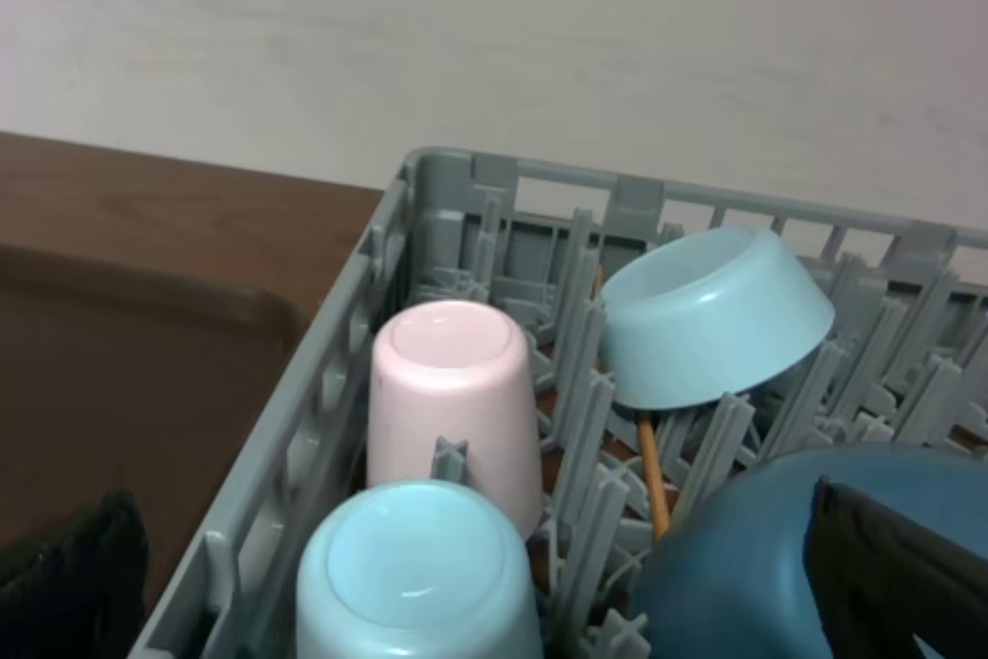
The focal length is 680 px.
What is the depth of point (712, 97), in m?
0.547
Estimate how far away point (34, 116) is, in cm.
63.3
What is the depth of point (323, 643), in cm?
15.0
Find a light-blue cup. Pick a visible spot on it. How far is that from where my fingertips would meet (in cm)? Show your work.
Where the fingertips would meet: at (459, 545), depth ~ 9.5 cm
Light-blue cup: at (419, 584), depth ~ 15.9 cm
Ahead = object depth - fingertip depth = 15.9 - 9.5 = 6.4 cm
Right of the fingertips ~ -0.9 cm
Down from the fingertips ~ 3.3 cm
Distance = sqrt(ahead**2 + right**2 + down**2) = sqrt(6.4**2 + (-0.9)**2 + 3.3**2) = 7.3 cm
